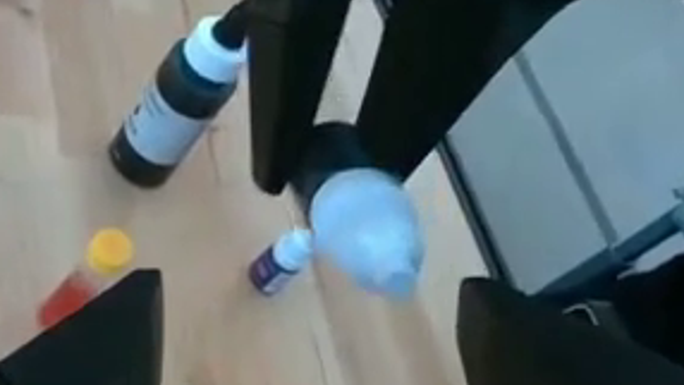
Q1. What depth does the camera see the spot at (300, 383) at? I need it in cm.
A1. 37.3 centimetres from the camera.

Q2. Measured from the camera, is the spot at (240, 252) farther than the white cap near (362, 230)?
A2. yes

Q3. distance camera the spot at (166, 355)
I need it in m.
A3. Approximately 0.337 metres.

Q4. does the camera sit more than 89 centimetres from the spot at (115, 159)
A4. no

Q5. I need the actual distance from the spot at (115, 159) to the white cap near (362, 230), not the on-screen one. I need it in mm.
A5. It comes to 277 millimetres.

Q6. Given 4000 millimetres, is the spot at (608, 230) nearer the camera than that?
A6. yes

